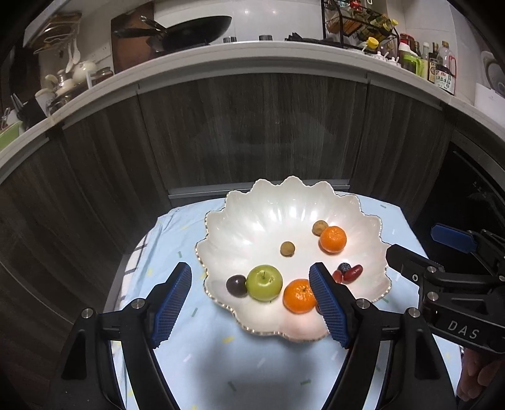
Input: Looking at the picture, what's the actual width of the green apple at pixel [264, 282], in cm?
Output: 4.7 cm
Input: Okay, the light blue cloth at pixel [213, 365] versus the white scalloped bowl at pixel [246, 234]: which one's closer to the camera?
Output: The light blue cloth
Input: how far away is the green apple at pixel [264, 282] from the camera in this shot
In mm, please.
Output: 233 mm
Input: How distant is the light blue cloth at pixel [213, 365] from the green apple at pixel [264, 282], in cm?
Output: 13.1 cm
